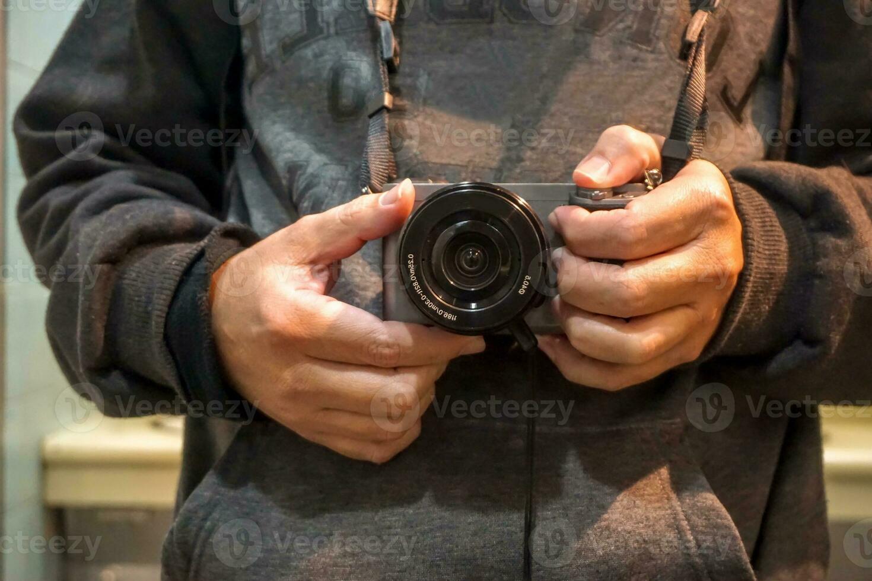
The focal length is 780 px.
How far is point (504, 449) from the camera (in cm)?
33.7
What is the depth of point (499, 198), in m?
0.298
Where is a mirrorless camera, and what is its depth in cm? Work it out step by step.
Location: (484, 254)
Edges: (385, 296), (651, 184)
Size in pixels = √((651 − 385)² + (296 − 184)²) = 289 px
Physical size ≈ 11.2 cm
Distance = focal length × physical size ÷ size in pixels = 780 × 11.2 ÷ 289 = 30.2 cm
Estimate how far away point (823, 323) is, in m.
0.319
